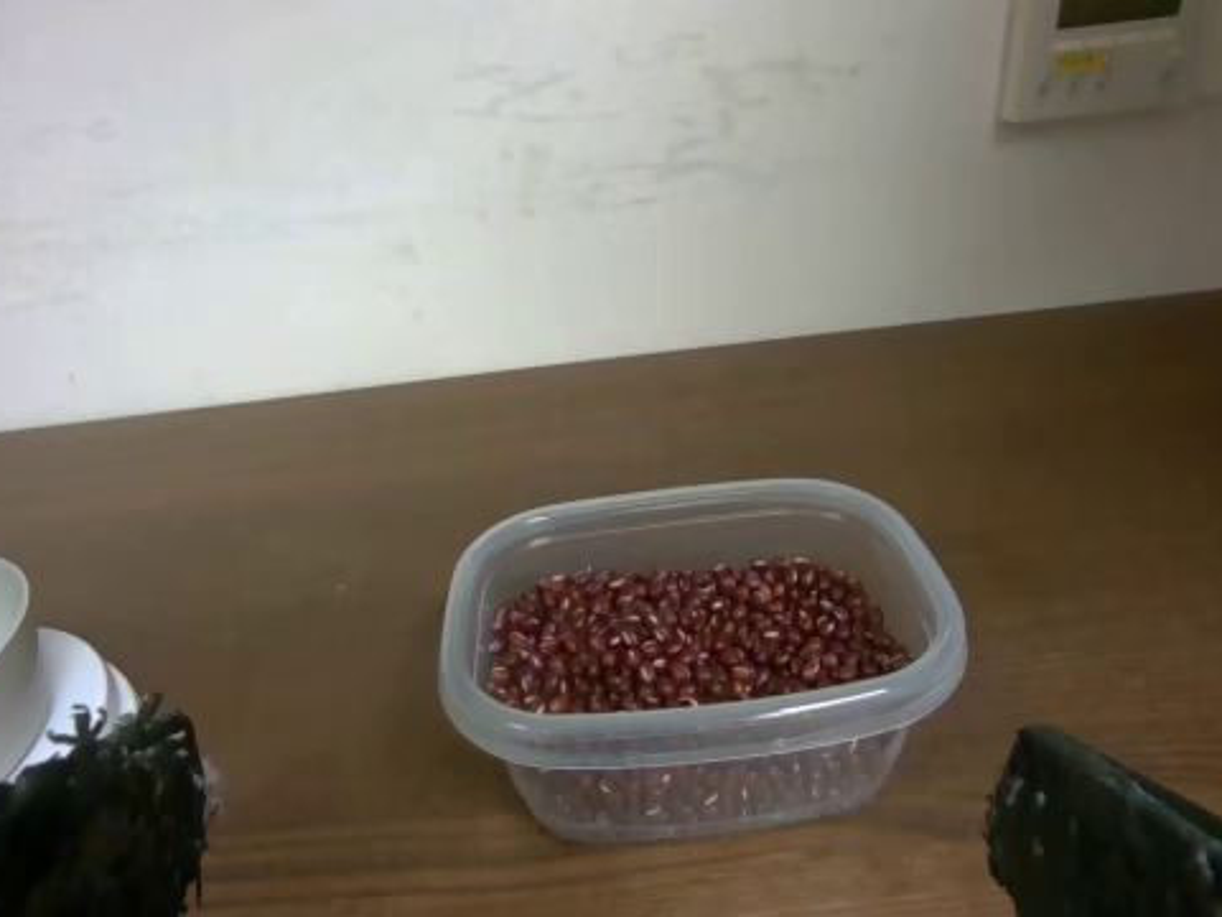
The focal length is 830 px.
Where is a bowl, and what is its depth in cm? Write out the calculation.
Pixel: (653, 775)
Endpoints: (439, 690), (963, 632)
Apparent size = sqrt((963 - 439)^2 + (690 - 632)^2) = 527 px
Actual size: about 15.4 cm
Depth = focal length * actual size / apparent size = 830 * 15.4 / 527 = 24.3 cm
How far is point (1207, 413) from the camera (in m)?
0.476
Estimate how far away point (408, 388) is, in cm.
61.6
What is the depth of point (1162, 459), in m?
0.441
